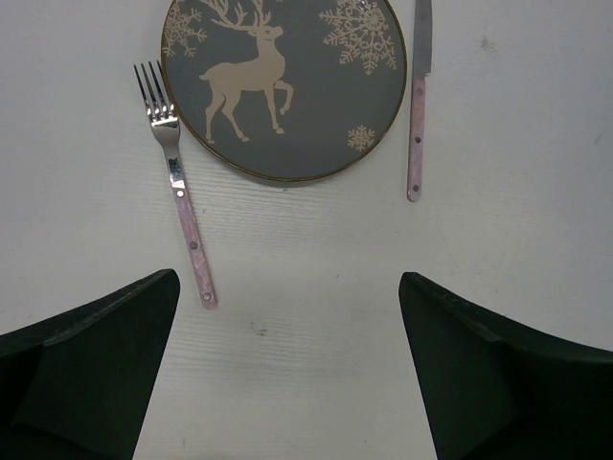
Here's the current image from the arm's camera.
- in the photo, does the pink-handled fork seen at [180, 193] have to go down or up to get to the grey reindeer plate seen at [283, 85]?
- Up.
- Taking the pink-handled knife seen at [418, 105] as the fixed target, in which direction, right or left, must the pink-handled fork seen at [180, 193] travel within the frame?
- Right.
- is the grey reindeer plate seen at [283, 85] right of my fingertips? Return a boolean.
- False
